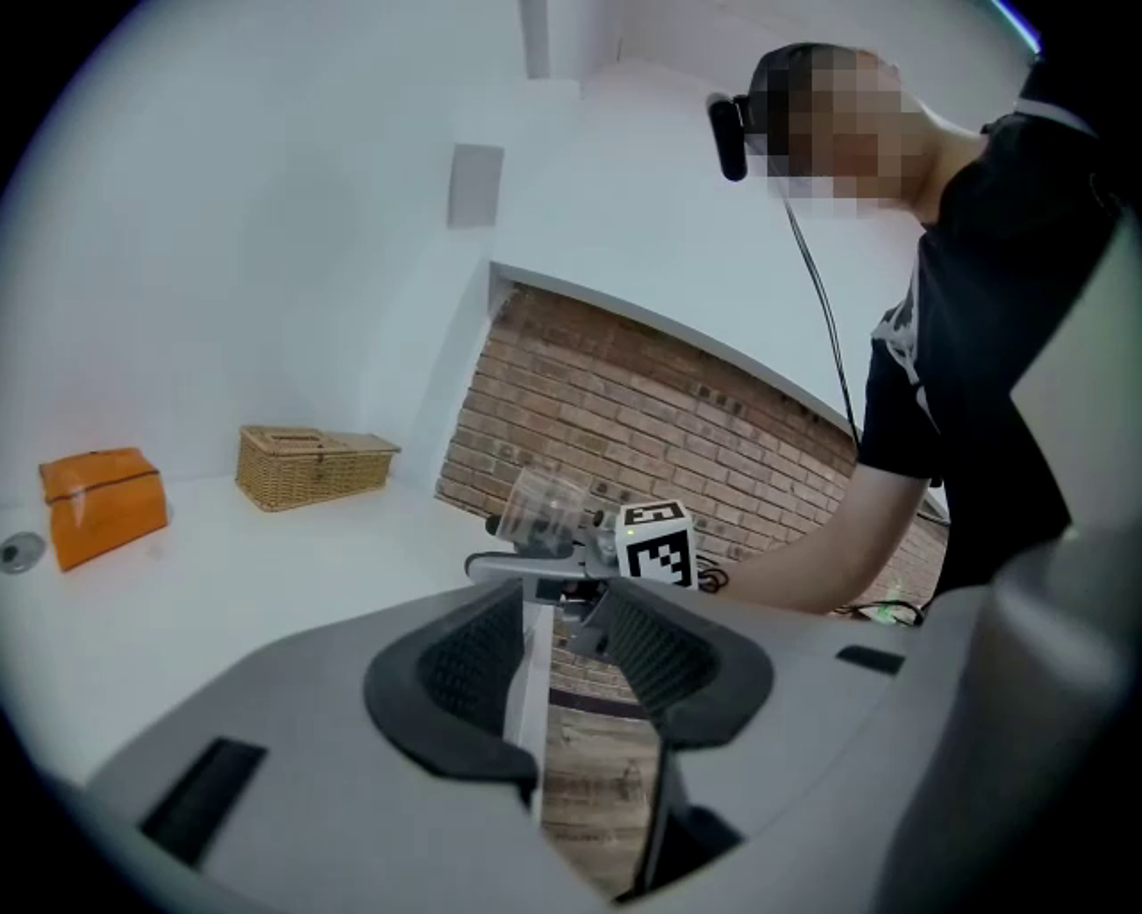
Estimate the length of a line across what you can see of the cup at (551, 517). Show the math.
Real span ≈ 6.3 cm
Edges: (507, 502), (578, 527)
Span in the image = √((578 - 507)² + (527 - 502)²) = 75 px
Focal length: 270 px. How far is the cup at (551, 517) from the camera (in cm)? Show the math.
Distance = focal length · real span / span in the image = 270 · 6.3 / 75 = 22.7 cm
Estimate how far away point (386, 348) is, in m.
0.581
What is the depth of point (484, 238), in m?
0.583
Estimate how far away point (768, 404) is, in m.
0.801
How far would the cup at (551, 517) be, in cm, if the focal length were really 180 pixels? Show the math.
Distance = focal length · real span / span in the image = 180 · 6.3 / 75 = 15.1 cm
